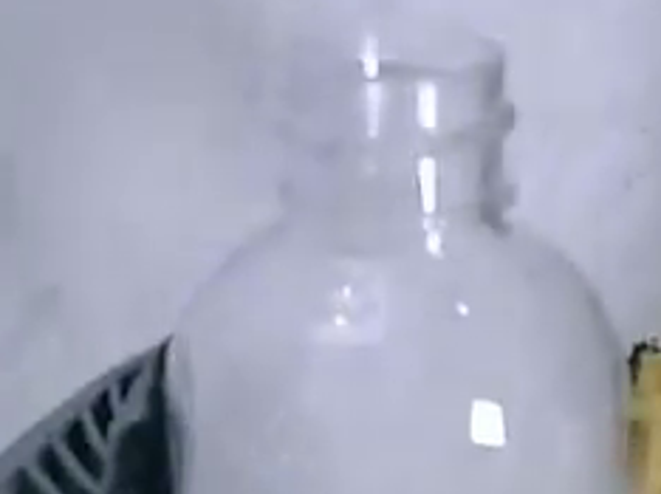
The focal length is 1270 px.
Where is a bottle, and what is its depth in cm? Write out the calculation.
Location: (399, 376)
Endpoints: (179, 450), (622, 450)
Size in pixels = 622 − 179 = 443 px
Physical size ≈ 4.2 cm
Distance from the camera = focal length × physical size ÷ size in pixels = 1270 × 4.2 ÷ 443 = 12.0 cm
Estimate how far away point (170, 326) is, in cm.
16.9
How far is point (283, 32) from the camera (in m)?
0.164
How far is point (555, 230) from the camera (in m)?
0.169
